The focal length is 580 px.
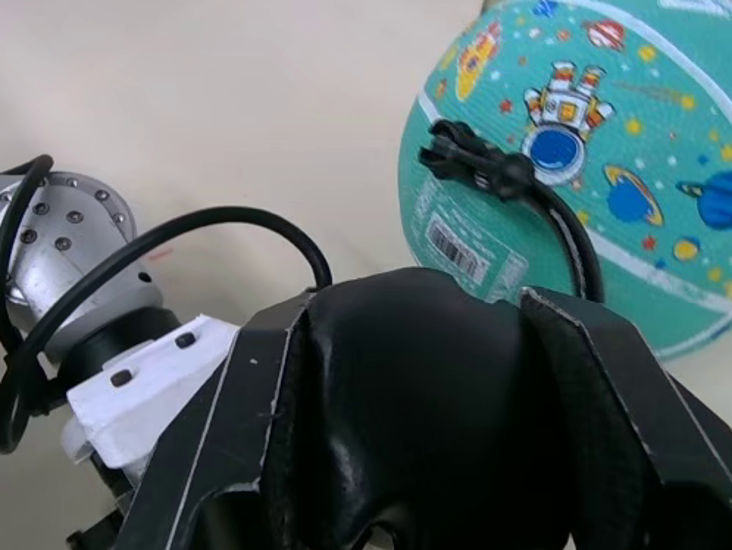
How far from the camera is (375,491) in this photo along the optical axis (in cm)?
6.8

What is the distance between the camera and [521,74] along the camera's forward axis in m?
0.205

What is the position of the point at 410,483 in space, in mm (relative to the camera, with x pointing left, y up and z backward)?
(-5, -25, -69)

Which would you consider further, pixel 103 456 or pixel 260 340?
pixel 103 456

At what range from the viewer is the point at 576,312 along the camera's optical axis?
79 mm

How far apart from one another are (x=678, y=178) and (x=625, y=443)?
0.529 ft

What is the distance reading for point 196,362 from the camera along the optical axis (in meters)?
0.174

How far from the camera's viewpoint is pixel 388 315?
82mm

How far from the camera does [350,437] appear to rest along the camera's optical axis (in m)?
0.071

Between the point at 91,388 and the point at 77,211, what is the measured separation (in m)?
0.080

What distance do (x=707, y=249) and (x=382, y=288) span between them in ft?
0.524

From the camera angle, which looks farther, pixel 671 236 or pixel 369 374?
pixel 671 236

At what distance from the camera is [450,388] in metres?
0.076

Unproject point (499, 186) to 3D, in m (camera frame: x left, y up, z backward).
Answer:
(-0.044, 0.029, -0.189)

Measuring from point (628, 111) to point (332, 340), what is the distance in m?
0.161

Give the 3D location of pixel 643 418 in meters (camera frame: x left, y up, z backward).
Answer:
(-0.030, -0.015, -0.061)

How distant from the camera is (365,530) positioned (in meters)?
0.068

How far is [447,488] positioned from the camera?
0.070 meters

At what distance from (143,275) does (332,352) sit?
164 mm

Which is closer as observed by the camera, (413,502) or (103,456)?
(413,502)

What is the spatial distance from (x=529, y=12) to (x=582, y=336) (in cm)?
18.5
